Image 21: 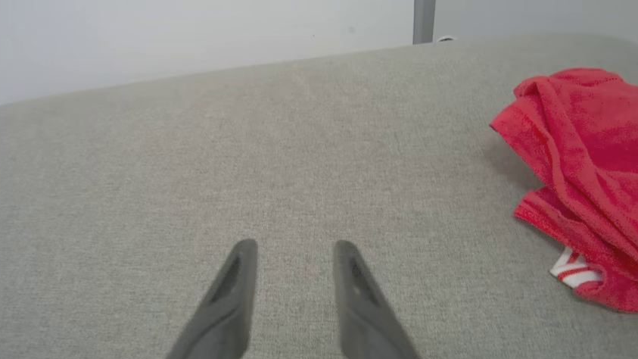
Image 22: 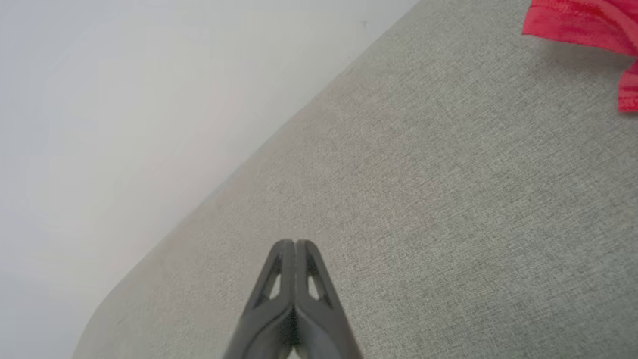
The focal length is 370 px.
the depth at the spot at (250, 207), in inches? 15.1 in
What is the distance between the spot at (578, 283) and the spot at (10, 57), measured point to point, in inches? 25.2 in
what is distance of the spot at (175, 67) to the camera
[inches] 20.7 in
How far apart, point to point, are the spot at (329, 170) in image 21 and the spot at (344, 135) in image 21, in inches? 1.7 in
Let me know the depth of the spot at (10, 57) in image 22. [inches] 18.3 in
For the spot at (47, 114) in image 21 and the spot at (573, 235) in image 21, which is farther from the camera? the spot at (47, 114) in image 21
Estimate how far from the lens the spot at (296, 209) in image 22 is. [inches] 12.6 in
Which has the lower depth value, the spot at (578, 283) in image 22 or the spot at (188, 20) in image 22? the spot at (578, 283) in image 22
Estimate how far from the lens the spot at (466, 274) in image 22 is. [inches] 7.6 in
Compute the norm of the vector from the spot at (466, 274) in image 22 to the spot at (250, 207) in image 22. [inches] 9.5 in
